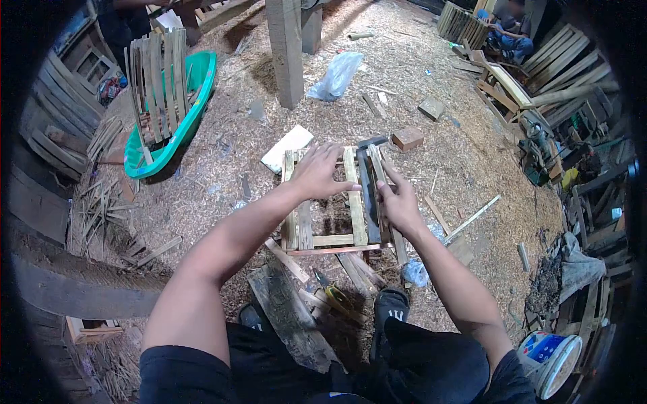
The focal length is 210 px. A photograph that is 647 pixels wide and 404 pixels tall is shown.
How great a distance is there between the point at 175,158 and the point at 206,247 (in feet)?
2.100

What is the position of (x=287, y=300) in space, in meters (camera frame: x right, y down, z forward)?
(-0.110, 0.259, 0.537)

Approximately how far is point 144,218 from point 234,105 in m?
0.609

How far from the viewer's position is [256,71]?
812 millimetres

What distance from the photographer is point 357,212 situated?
0.435 meters

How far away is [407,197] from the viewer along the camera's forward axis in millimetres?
357

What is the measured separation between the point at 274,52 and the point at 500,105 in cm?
134.9

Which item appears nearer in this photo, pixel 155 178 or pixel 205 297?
pixel 205 297

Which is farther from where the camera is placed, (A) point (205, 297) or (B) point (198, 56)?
(B) point (198, 56)

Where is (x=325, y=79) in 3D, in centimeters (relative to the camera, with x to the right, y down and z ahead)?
(-0.4, -49.2, 68.3)

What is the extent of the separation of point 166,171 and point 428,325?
1150mm

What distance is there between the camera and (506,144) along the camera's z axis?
776 mm

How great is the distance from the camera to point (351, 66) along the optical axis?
2.179ft

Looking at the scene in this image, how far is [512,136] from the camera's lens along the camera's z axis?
31.16 inches

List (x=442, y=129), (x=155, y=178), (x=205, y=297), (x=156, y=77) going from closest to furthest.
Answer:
(x=205, y=297) → (x=156, y=77) → (x=155, y=178) → (x=442, y=129)

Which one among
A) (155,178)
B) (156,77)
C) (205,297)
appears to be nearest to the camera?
(205,297)

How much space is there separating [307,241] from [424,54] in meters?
1.485

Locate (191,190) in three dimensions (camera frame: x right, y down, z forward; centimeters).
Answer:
(-50.7, -6.5, 65.9)

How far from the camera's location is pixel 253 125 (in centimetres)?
72.5

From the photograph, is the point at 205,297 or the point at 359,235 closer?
the point at 205,297

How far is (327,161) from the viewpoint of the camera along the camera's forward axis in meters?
0.424

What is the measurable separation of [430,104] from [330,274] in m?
0.896

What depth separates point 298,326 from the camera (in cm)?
51.4
